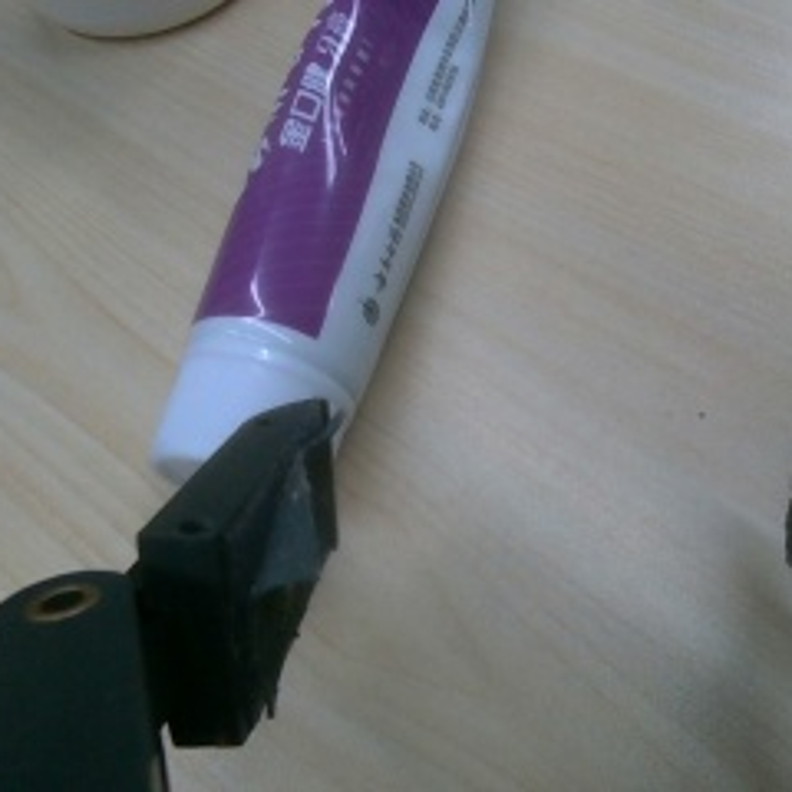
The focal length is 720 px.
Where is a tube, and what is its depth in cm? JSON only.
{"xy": [361, 143], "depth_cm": 13.2}
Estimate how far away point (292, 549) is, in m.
0.075
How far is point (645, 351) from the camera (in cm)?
13.6
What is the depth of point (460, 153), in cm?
16.4
